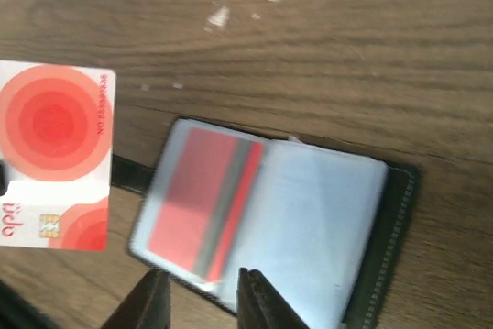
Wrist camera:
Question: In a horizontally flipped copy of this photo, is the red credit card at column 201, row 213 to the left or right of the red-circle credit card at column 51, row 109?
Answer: Left.

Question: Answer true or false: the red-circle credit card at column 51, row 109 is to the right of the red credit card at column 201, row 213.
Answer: False.

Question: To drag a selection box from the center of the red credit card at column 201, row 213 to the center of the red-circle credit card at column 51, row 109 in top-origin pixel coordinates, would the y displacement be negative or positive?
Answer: Negative.

